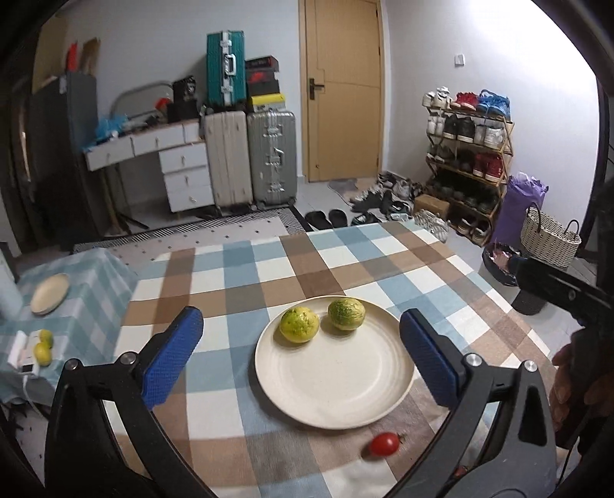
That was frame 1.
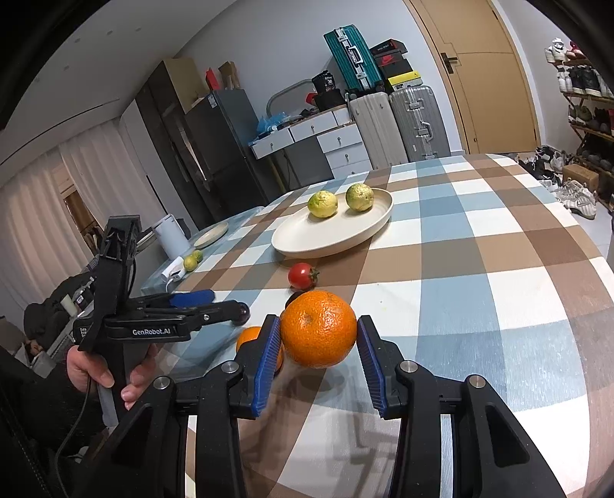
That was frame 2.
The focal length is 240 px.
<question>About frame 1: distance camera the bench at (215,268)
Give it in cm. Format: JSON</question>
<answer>{"estimate_cm": 45}</answer>
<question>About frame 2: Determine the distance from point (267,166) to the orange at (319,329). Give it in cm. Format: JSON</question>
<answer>{"estimate_cm": 241}</answer>
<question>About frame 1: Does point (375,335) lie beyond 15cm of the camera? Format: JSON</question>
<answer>{"estimate": true}</answer>
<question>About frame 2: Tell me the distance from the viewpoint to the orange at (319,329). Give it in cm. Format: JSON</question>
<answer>{"estimate_cm": 11}</answer>
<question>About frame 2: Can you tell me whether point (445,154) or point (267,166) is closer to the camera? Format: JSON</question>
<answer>{"estimate": "point (445,154)"}</answer>
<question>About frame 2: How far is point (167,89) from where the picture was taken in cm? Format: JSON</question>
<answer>{"estimate_cm": 167}</answer>
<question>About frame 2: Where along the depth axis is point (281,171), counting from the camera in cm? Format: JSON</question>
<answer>{"estimate_cm": 228}</answer>
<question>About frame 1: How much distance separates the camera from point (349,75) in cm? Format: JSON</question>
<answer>{"estimate_cm": 189}</answer>
